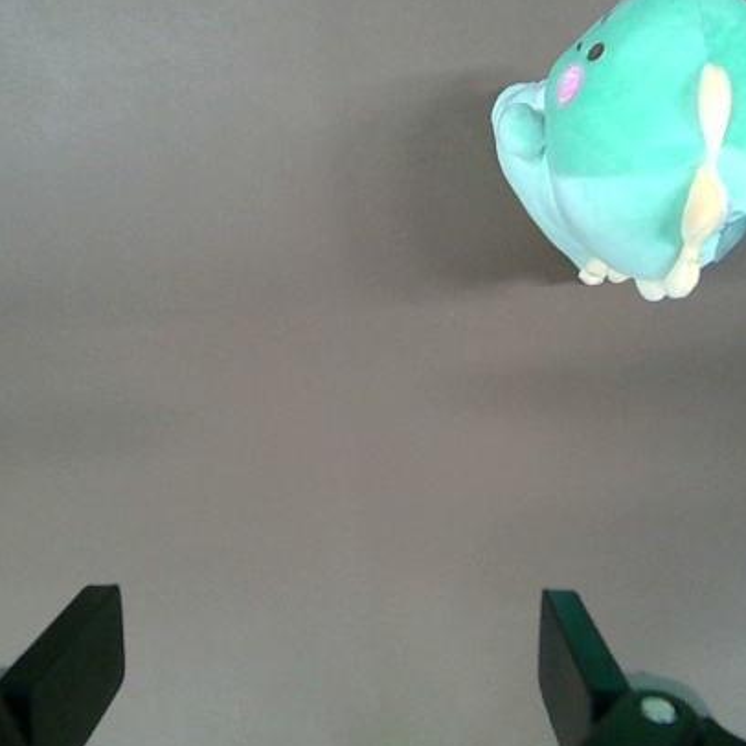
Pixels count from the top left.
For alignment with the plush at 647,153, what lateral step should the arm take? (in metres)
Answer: Right: 0.117 metres
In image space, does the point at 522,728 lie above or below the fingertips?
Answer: Below
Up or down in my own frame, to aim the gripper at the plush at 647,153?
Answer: Up
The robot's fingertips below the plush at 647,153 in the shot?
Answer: Yes
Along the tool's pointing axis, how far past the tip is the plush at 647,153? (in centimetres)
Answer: 13.3 centimetres
